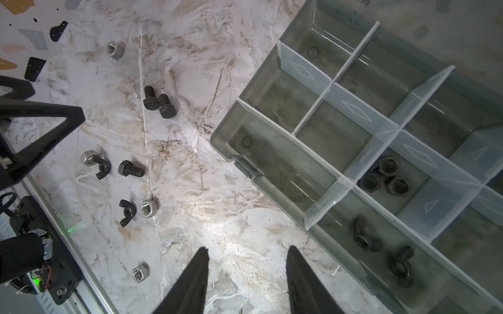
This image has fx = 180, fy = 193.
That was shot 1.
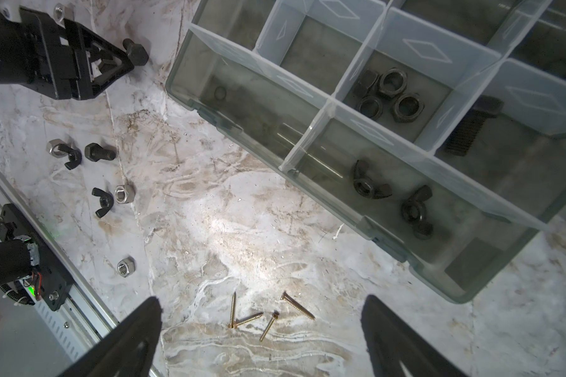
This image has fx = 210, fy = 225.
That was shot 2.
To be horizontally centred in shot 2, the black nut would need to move left.
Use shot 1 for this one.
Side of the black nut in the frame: right.
